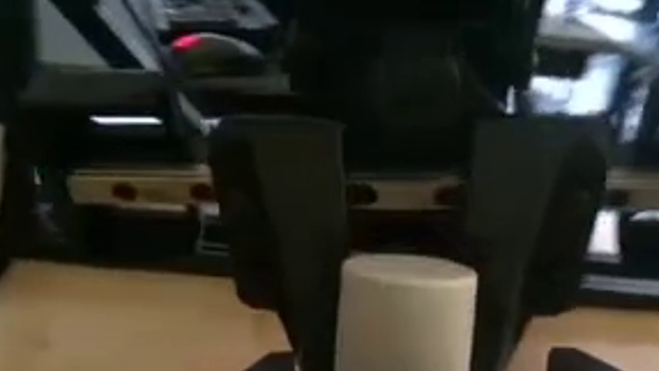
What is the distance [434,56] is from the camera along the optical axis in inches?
7.26

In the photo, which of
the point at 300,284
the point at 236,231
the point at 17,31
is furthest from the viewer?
the point at 17,31

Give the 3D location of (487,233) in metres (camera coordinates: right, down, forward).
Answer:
(0.032, 0.010, 0.150)

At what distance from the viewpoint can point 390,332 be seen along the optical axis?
4.37 inches

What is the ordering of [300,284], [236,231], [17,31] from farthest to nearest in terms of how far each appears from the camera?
[17,31] > [236,231] > [300,284]

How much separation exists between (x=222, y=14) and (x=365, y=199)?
878 millimetres

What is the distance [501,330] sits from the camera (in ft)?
0.465

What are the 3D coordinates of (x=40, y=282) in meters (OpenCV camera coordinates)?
(-0.207, 0.070, 0.540)

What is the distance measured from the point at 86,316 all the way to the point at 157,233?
336mm

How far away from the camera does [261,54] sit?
2.976 ft

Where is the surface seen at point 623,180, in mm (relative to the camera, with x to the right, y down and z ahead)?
(73, -1, 182)

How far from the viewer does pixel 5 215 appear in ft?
1.779

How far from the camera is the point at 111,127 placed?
193 mm

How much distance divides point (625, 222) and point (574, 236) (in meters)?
0.035

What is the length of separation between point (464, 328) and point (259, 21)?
36.85 inches

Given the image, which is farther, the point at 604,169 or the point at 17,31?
the point at 17,31

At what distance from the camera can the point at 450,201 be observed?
0.601ft

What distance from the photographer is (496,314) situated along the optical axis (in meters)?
0.142

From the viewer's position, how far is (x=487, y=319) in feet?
0.462

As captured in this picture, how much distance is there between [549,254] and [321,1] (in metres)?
0.081

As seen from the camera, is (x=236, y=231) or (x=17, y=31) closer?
(x=236, y=231)

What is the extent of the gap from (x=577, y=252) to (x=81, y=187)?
0.403 ft
